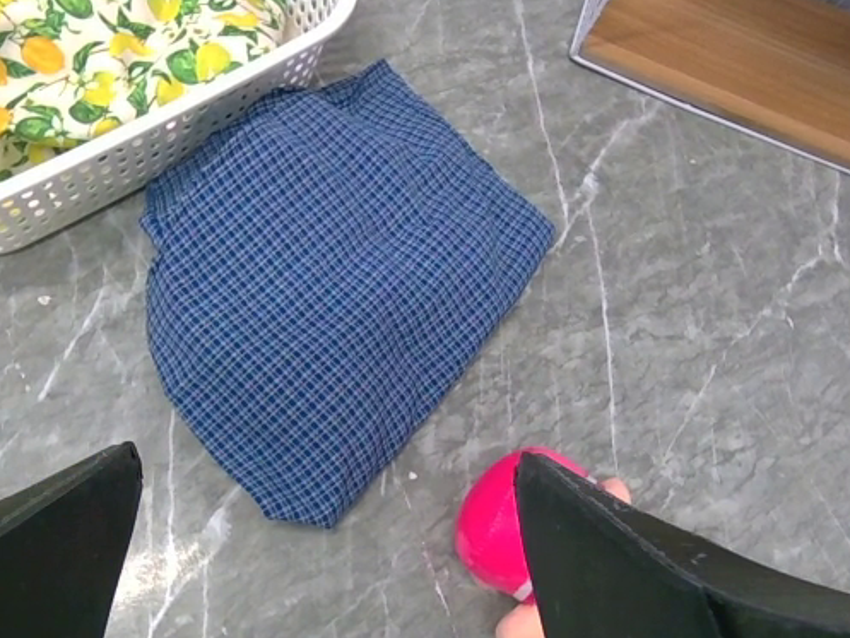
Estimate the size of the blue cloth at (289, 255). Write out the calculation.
Real size ≈ 22.5 cm
Edges: (189, 158), (440, 400)
Size in the image = √((440 − 189)² + (400 − 158)²) = 349 px
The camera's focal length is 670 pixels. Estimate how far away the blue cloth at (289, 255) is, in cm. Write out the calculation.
Depth = focal length × real size / size in the image = 670 × 22.5 / 349 = 43.2 cm
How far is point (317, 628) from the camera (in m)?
0.38
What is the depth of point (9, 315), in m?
0.41
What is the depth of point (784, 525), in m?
0.45
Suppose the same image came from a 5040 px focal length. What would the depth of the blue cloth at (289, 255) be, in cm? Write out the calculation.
Depth = focal length × real size / size in the image = 5040 × 22.5 / 349 = 324.9 cm
